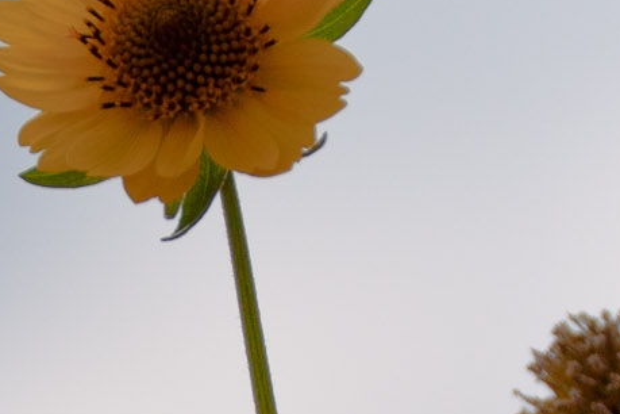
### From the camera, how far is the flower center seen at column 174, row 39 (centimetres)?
~26.6cm

